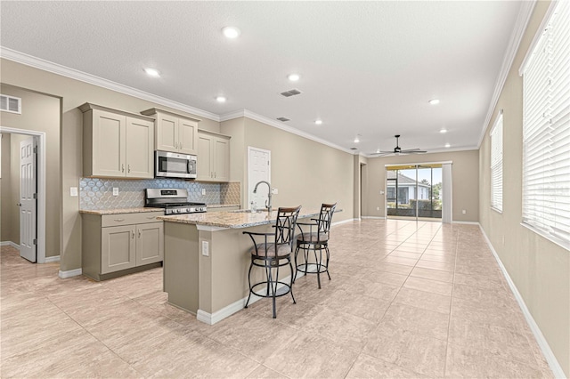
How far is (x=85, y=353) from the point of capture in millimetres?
1944

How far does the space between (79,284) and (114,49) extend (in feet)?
9.47

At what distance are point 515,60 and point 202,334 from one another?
13.7 ft

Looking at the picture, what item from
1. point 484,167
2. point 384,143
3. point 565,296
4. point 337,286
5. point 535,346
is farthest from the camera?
point 384,143

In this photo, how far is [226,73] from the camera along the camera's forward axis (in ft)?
12.4

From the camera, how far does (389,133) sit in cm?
735

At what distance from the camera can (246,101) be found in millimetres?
4938

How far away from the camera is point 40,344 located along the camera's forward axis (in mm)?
2061

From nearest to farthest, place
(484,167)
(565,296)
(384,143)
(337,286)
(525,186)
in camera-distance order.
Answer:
(565,296)
(525,186)
(337,286)
(484,167)
(384,143)

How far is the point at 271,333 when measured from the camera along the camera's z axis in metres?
2.20

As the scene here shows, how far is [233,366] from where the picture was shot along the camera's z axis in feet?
5.87

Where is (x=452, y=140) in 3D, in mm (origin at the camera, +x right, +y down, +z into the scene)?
(5212, -1534, 8422)

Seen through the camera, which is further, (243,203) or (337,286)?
(243,203)

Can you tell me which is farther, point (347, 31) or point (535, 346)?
point (347, 31)

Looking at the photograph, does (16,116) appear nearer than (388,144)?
Yes

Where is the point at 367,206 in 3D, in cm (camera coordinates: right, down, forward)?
(357, 75, 1176)

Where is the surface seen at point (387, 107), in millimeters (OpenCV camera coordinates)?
(1967, -1575, 5188)

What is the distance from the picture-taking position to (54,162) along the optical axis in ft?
15.6

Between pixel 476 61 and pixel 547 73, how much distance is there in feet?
5.36

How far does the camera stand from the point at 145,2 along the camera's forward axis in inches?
93.0

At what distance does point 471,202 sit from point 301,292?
9233mm

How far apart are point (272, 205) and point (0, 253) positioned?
527 centimetres

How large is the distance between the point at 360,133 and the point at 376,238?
9.38 feet
